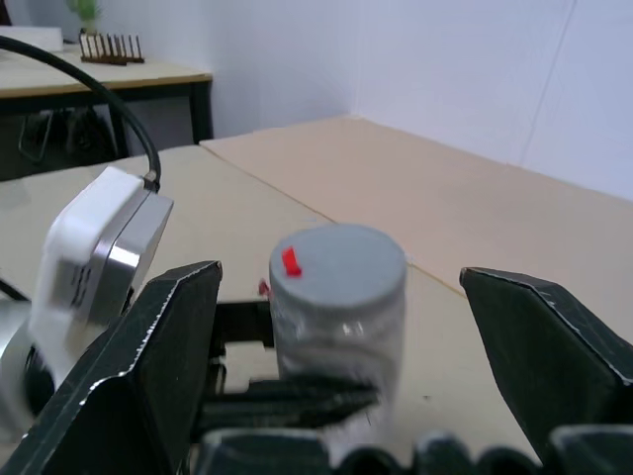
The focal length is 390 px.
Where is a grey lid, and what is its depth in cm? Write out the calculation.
Position in the image: (352, 266)
Opposite edges: (270, 267), (406, 267)
Span in the image = 406 − 270 = 136 px
Physical span ≈ 5.2 cm
Depth = focal length × physical span ÷ span in the image = 390 × 5.2 ÷ 136 = 14.9 cm
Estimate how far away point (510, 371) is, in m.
0.081
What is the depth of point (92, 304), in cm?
11.7
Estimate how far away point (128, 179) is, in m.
0.132
